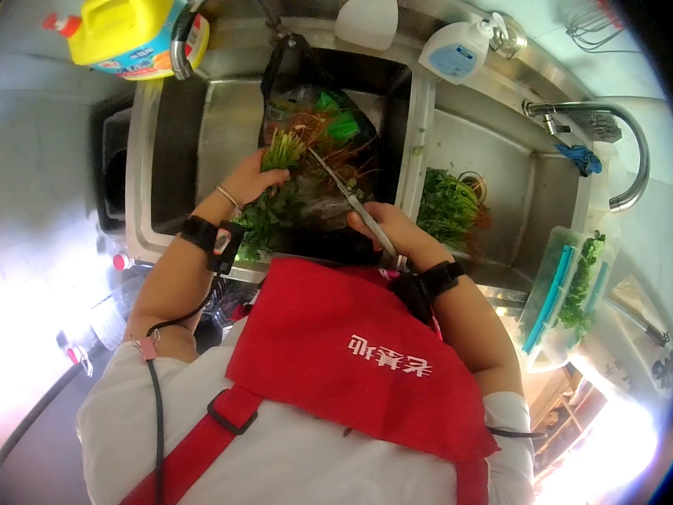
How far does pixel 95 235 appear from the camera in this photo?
0.743 m

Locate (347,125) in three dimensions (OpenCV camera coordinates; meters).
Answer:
(0.028, -0.252, 0.473)

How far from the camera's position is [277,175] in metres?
0.376

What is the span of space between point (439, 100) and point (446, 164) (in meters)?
0.240

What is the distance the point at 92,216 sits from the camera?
2.329ft

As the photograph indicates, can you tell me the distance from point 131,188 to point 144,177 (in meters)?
0.048

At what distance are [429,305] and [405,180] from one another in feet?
0.760

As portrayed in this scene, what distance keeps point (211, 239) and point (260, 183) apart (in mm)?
114

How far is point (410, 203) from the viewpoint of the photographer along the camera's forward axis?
0.470 m

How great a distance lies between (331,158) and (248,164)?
177mm

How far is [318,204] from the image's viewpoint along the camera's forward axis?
47.7 cm

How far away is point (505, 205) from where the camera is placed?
2.268 ft

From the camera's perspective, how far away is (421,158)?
1.450 ft

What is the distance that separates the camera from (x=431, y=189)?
0.604 metres

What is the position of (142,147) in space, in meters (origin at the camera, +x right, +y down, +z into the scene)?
(-0.398, -0.227, 0.397)

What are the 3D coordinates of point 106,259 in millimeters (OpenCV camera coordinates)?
(-950, 23, 759)

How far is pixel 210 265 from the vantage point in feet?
1.010
